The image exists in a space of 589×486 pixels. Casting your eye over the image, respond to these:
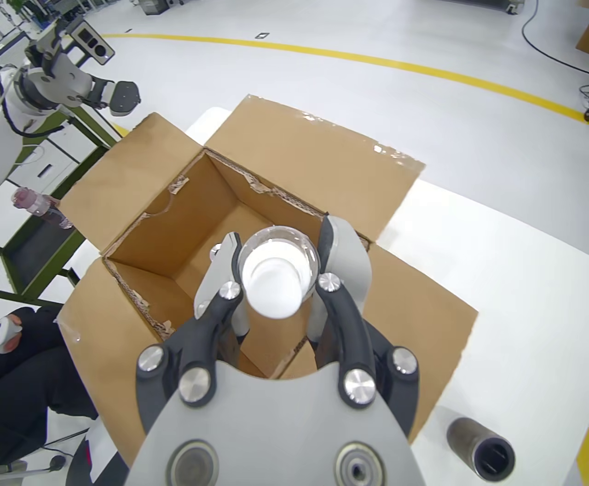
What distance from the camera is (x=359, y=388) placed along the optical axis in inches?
2.22

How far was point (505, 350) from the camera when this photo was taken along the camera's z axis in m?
0.288

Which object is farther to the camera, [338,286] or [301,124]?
[301,124]

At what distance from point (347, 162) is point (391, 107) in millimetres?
1423

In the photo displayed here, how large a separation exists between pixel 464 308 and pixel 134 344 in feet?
1.175

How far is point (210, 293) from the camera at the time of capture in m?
0.096

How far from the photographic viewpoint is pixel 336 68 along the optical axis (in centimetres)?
165.6

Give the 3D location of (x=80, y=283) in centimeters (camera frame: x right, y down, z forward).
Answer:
(-29.7, 7.8, 30.1)

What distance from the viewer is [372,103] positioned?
1417mm

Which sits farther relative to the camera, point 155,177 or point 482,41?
point 482,41

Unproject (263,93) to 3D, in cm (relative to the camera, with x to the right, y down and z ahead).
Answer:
(-17.6, -106.1, 167.6)

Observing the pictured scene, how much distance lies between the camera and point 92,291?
0.953ft

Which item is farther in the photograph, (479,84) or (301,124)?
(479,84)

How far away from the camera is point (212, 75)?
75.01 inches

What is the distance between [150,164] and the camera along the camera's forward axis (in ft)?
1.141

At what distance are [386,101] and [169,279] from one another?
5.313 feet

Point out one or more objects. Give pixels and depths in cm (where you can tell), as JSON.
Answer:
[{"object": "open box", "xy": [137, 193], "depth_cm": 33.5}, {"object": "white bottle", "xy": [276, 275]}, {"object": "dark metal tube", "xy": [480, 448]}]

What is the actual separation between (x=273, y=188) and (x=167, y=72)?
260.2cm
